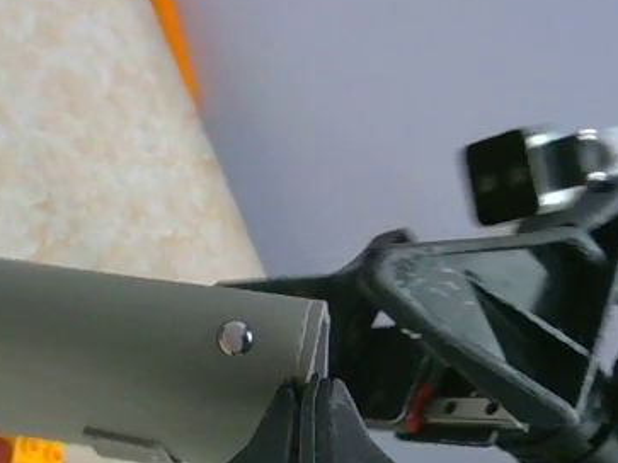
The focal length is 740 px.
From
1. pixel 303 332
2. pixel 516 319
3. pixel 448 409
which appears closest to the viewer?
pixel 303 332

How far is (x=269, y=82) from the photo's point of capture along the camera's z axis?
814mm

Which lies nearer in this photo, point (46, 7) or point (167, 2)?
point (46, 7)

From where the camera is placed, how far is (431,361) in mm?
293

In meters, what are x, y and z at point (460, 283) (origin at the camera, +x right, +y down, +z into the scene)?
(0.046, 0.016, 0.223)

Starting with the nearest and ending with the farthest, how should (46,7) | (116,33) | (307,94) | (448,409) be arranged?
(448,409)
(46,7)
(116,33)
(307,94)

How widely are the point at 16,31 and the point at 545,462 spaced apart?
1.541 ft

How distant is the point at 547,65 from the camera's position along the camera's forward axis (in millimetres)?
720

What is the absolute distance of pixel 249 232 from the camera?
2.769ft

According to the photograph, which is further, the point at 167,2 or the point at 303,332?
the point at 167,2

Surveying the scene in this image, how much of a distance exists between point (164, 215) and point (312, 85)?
0.811ft

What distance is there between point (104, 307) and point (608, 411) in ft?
0.777

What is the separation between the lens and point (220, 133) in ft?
2.757

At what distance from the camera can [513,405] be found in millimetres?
221

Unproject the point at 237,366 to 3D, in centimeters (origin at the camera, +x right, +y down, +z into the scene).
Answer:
(-1.4, 2.7, 14.4)

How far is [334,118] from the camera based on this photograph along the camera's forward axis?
0.796m

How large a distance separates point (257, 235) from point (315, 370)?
2.283 ft

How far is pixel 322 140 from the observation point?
0.803 metres

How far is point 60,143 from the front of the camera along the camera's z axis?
55.0cm

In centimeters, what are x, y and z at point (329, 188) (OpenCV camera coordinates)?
(2.2, -4.6, 80.9)

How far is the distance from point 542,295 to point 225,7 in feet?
2.142

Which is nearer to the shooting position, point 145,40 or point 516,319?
point 516,319

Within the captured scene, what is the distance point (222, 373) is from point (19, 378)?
0.048 m
